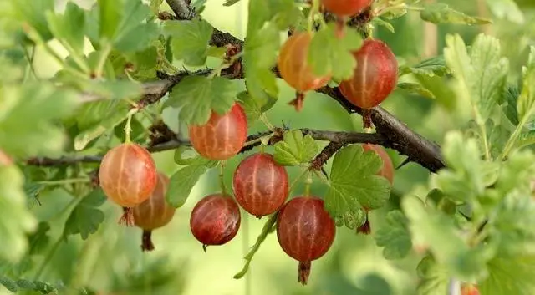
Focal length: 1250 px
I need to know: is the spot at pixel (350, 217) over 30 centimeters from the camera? Yes.
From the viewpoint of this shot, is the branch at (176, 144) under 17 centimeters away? No.
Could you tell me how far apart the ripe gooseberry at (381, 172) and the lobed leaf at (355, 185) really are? Approx. 2.9 centimeters.
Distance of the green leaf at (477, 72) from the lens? Approx. 33.2 centimeters.
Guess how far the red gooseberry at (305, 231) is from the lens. Approx. 36.4 centimeters.
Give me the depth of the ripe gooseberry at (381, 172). Approx. 39.6 centimeters.
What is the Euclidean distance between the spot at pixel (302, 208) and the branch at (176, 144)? Approx. 5.5 centimeters.
